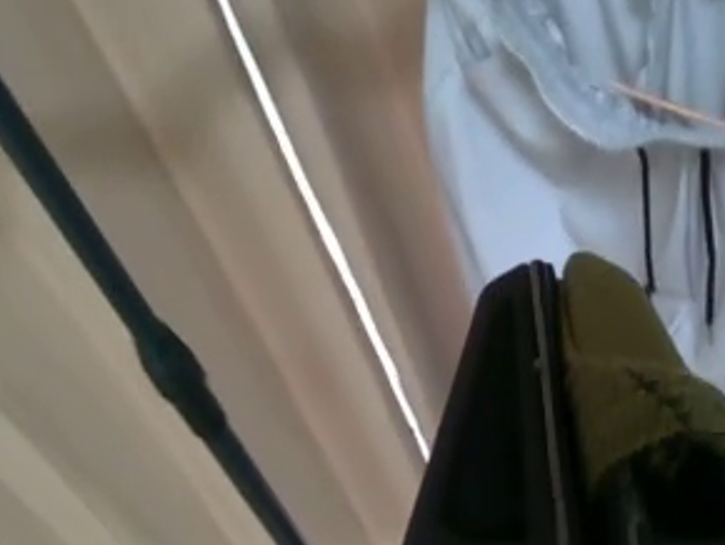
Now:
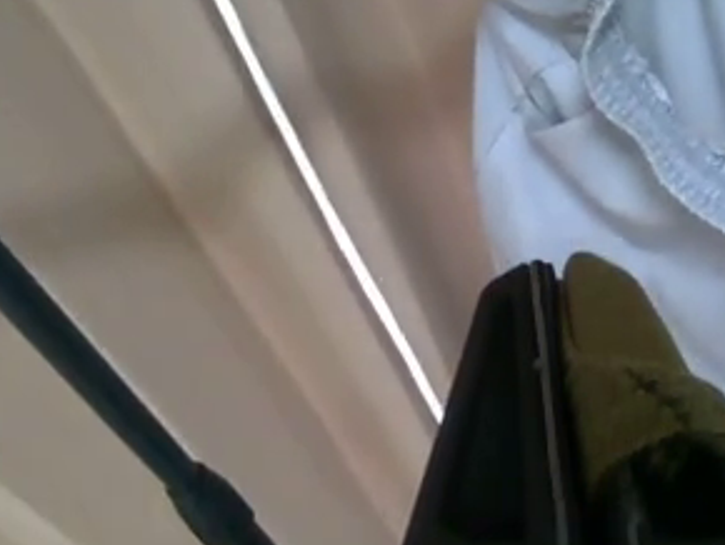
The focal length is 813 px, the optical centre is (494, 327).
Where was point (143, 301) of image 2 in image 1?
[120, 219]
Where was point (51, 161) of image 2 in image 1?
[49, 83]
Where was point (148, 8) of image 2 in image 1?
out of view
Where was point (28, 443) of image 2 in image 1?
[6, 352]
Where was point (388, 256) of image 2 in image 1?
[339, 198]
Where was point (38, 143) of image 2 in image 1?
[40, 66]
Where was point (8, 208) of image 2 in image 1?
hidden
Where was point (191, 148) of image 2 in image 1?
[170, 84]
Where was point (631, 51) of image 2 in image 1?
out of view
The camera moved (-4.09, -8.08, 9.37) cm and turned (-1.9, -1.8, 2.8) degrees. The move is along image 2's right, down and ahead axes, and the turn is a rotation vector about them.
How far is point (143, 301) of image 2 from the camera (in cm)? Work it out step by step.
Same point in image 1: (120, 219)
Lens distortion: small
Without the rotation = (120, 219) rotated by (1.9, 1.8, -2.8) degrees = (143, 211)
Shift in y = 211 − 301 = -90 px
Pixels from centre = 211 − 327 = -116 px
Depth = (focal length × move down − pixels from centre × move ahead) / shift = (813 × (-8.08) − (-116) × 9.37) / (-90) = (-6569.04 − (-1086.92)) / (-90) = -5482.12 / (-90) = 60.9 cm
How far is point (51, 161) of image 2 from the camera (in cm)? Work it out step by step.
Same point in image 1: (49, 83)
Lens distortion: small
Without the rotation = (49, 83) rotated by (1.9, 1.8, -2.8) degrees = (66, 79)
Shift in y = 79 − 161 = -82 px
Pixels from centre = 79 − 327 = -248 px
Depth = (focal length × move down − pixels from centre × move ahead) / shift = (813 × (-8.08) − (-248) × 9.37) / (-82) = (-6569.04 − (-2323.76)) / (-82) = -4245.28 / (-82) = 51.8 cm
